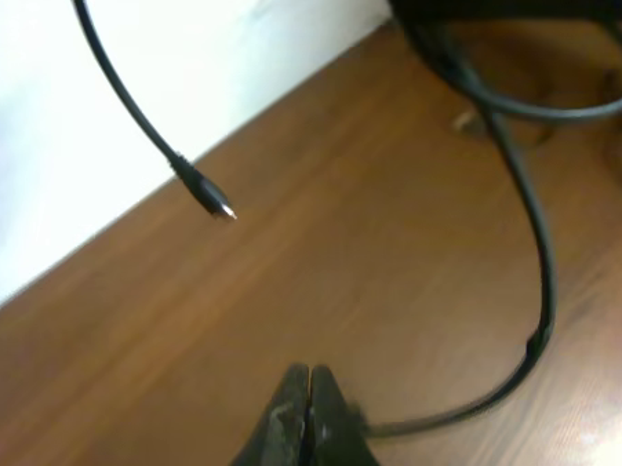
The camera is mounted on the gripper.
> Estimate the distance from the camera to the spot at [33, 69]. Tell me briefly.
Somewhere near 29.4 centimetres.
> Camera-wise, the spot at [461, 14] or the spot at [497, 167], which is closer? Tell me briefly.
The spot at [461, 14], it seems.
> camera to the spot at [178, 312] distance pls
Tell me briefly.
Approximately 40.9 centimetres.
